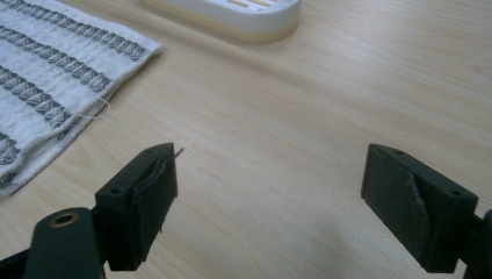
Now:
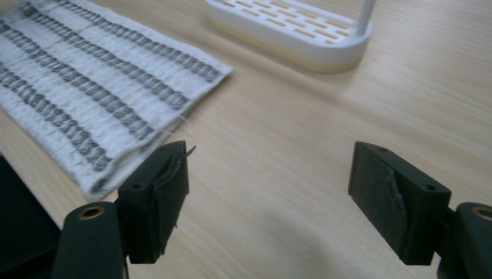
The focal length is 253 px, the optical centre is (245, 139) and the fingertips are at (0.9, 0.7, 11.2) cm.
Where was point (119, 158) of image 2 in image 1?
[30, 147]
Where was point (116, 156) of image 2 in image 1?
[26, 146]
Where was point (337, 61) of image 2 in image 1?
[270, 28]
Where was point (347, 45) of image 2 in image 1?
[278, 10]
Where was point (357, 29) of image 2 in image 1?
out of view
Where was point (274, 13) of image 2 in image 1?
out of view
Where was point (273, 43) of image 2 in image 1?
[205, 16]
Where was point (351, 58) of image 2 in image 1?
[284, 25]
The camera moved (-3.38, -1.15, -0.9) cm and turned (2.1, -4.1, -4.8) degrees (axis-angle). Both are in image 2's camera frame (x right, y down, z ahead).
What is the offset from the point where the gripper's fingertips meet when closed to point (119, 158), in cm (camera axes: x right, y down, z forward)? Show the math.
Same point in image 1: (30, 147)
Lens distortion: small
With the camera's turn undone = (30, 147) rotated by (-2.1, 4.1, 4.8) degrees = (59, 139)
Disparity in x = 59 - 119 = -60 px
Pixels from centre = 59 - 245 = -186 px
Depth = (focal length * move right - pixels from centre * move ahead) / disparity = (253 * (-3.38) - (-186) * (-0.9)) / (-60) = (-855.14 - 167.4) / (-60) = -1022.54 / (-60) = 17.0 cm
Right of the camera = (x - centre x) * depth / focal length = (119 - 245) * 17.0 / 253 = -8.5 cm
Down from the camera = (y - centre y) * depth / focal length = (158 - 139) * 17.0 / 253 = 1.3 cm
Offset = (right, down, depth) - fingertips = (-8.5, 1.3, 17.0) - (0.9, 0.7, 11.2) = (-9.4, 0.6, 5.8) cm
Is that point where the fingertips would close? no
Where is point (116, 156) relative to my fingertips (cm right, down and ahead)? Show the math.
Same point in image 1: (26, 146)
Lens distortion: small
With the camera's turn undone = (26, 146) rotated by (-2.1, 4.1, 4.8) degrees = (56, 138)
Disparity in x = 56 - 116 = -60 px
Pixels from centre = 56 - 245 = -189 px
Depth = (focal length * move right - pixels from centre * move ahead) / disparity = (253 * (-3.38) - (-189) * (-0.9)) / (-60) = (-855.14 - 170.1) / (-60) = -1025.24 / (-60) = 17.1 cm
Right of the camera = (x - centre x) * depth / focal length = (116 - 245) * 17.1 / 253 = -8.7 cm
Down from the camera = (y - centre y) * depth / focal length = (156 - 139) * 17.1 / 253 = 1.1 cm
Offset = (right, down, depth) - fingertips = (-8.7, 1.1, 17.1) - (0.9, 0.7, 11.2) = (-9.6, 0.4, 5.9) cm
Is that point where the fingertips would close? no
